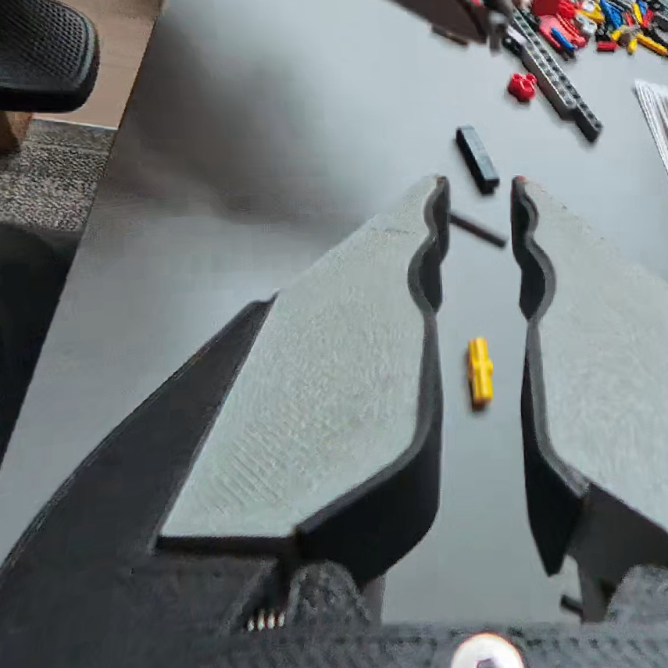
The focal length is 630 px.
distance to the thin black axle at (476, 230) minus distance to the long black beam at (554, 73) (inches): -2.2
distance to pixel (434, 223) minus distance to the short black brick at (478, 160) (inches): -6.9
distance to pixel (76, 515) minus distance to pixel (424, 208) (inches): -1.6
